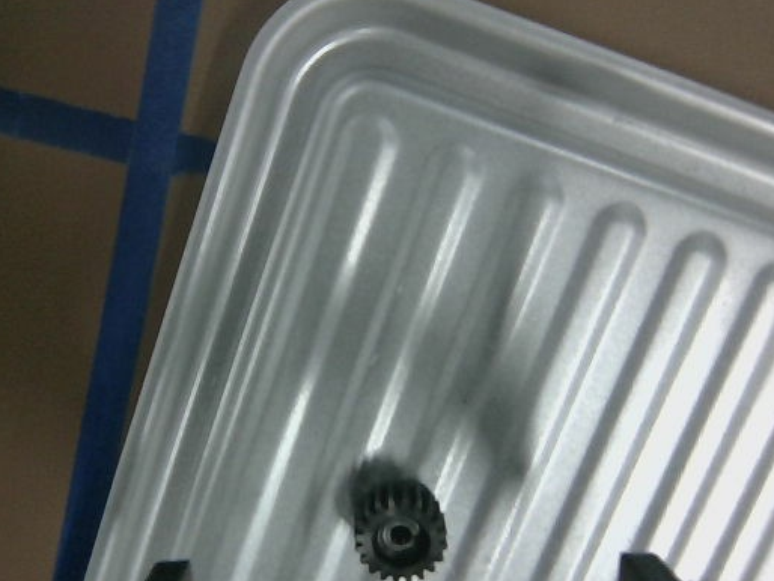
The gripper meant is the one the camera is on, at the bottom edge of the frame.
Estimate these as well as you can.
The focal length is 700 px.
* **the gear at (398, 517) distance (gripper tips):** 0.012 meters
